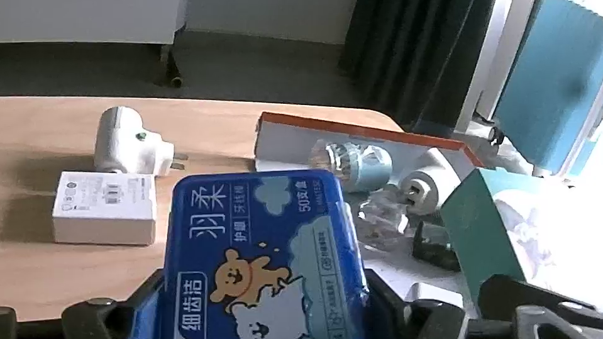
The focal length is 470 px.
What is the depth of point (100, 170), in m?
0.351
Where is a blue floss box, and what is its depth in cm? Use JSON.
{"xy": [262, 300], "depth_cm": 12.2}
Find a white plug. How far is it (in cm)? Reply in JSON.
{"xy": [129, 148], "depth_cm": 34.7}
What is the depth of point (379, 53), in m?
1.467
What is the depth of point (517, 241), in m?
0.161
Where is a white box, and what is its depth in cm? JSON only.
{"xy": [98, 207], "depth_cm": 30.6}
